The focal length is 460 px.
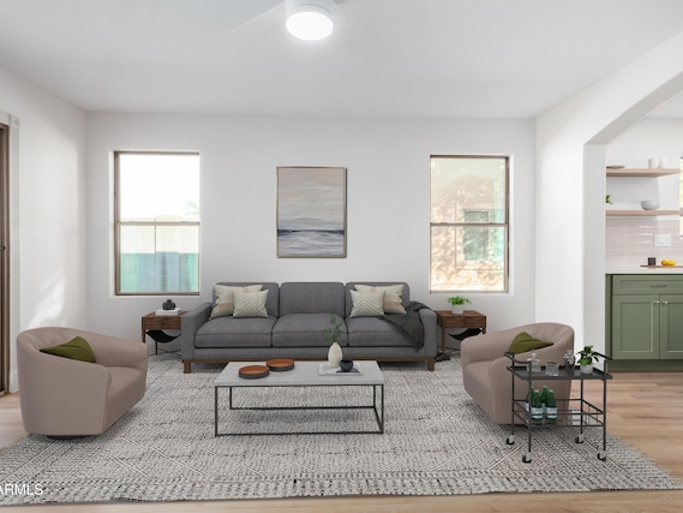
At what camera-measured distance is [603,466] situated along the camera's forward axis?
2.72 metres

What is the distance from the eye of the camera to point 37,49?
3733mm

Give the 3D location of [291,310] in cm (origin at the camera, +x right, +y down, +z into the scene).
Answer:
(-60, 64, 545)

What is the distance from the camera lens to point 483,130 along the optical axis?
19.2 ft

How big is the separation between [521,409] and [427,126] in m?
3.86

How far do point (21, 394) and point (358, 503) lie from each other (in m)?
2.34

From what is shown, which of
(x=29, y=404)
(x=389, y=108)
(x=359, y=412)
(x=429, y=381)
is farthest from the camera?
(x=389, y=108)

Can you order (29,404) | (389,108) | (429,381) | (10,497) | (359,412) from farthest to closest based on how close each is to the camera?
(389,108), (429,381), (359,412), (29,404), (10,497)

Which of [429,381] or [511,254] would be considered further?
[511,254]

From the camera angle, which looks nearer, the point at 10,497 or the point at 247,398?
the point at 10,497

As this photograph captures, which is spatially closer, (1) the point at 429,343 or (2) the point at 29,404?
(2) the point at 29,404

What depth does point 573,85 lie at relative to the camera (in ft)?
15.2

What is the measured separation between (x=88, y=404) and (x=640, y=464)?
3465mm

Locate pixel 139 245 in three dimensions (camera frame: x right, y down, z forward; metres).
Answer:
(-2.56, -0.14, 5.81)

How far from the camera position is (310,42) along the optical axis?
143 inches

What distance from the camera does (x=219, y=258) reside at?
5.73 metres

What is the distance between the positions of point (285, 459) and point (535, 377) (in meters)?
1.62

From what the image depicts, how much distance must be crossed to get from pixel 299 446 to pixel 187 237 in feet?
11.8

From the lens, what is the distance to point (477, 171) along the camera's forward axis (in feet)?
19.7

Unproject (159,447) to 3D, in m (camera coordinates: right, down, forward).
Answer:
(-1.18, 1.24, 2.96)

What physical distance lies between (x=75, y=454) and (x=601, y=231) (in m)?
5.00

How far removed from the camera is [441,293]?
19.4 feet

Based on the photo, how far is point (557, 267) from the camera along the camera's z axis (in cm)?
531
